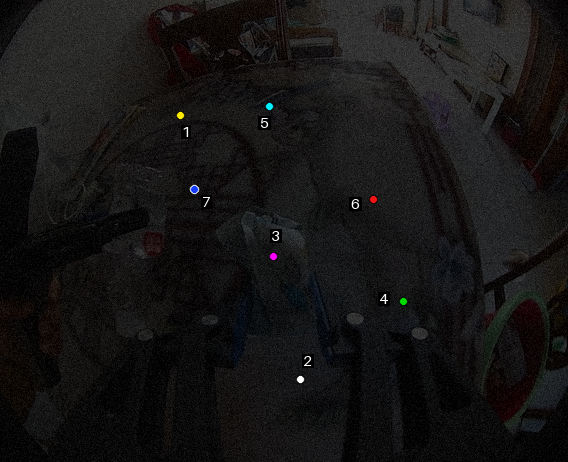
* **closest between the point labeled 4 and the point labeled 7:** The point labeled 4.
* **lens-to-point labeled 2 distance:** 5 in.
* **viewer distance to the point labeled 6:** 8 in.
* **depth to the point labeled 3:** 4 in.
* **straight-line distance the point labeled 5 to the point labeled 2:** 14 in.
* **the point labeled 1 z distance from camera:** 14 in.
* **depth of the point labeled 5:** 12 in.
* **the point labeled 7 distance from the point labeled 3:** 8 in.
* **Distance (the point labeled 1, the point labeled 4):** 18 in.
